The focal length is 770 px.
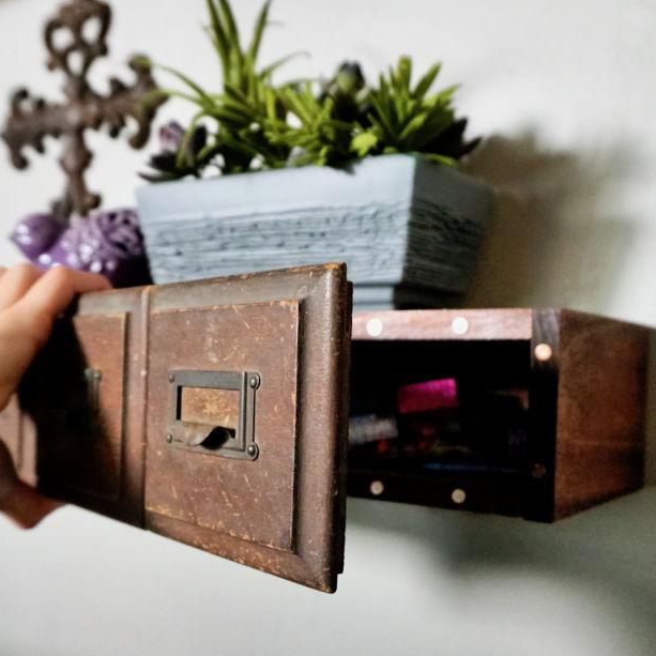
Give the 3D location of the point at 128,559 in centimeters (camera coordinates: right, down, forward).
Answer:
(-28, 33, 109)

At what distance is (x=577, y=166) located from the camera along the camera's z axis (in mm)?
759

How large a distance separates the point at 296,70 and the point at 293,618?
2.16ft

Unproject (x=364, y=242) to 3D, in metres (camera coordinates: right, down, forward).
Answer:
(0.03, -0.07, 0.65)

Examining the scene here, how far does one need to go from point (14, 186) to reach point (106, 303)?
0.69m

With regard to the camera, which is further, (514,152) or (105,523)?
(105,523)

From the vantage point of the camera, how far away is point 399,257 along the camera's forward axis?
630 mm

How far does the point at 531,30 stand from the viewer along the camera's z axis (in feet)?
2.58

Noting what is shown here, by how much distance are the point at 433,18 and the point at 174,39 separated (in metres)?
0.39

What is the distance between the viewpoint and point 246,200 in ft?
2.20

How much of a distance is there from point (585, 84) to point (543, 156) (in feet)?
0.26

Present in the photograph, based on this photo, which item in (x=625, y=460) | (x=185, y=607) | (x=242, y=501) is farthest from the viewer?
(x=185, y=607)

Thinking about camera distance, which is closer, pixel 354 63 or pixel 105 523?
pixel 354 63

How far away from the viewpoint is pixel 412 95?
2.26ft

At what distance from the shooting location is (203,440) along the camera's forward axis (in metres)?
0.52

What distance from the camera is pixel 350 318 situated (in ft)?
1.48

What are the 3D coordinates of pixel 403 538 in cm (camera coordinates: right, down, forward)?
(8, 23, 85)

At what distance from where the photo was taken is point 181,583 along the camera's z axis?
1.03m

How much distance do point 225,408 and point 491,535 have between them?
0.39m

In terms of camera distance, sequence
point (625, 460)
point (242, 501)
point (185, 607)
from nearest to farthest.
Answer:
point (242, 501) < point (625, 460) < point (185, 607)

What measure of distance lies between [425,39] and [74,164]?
22.5 inches

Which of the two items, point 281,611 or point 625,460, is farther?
point 281,611

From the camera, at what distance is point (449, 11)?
0.84m
